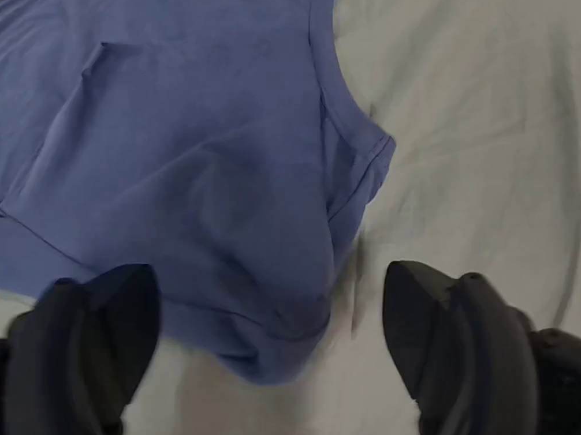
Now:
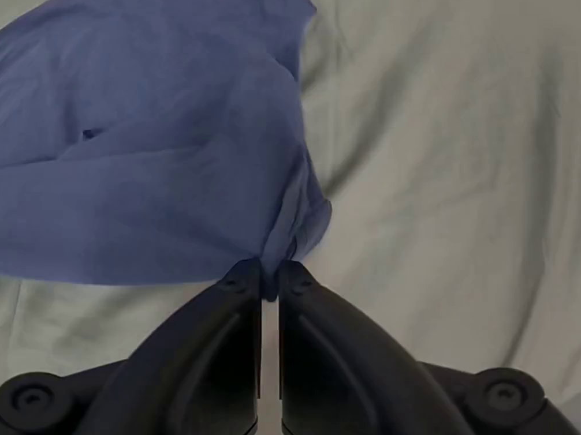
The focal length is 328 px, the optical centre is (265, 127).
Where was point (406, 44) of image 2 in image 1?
[430, 10]
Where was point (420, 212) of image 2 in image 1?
[458, 146]
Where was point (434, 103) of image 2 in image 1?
[460, 57]
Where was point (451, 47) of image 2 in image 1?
[471, 16]
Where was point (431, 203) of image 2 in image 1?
[467, 139]
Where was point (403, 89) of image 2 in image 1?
[431, 43]
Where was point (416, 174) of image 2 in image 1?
[450, 113]
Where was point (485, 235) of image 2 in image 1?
[522, 171]
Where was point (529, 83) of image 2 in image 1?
[543, 50]
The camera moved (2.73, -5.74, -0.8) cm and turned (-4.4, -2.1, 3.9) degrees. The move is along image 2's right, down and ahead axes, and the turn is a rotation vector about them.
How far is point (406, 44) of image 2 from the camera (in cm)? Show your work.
Same point in image 1: (430, 10)
Lens distortion: too large to triangulate
Estimated depth ≈ 22.5 cm
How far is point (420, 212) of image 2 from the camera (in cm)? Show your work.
Same point in image 1: (458, 146)
Lens distortion: too large to triangulate
Estimated depth ≈ 16.9 cm
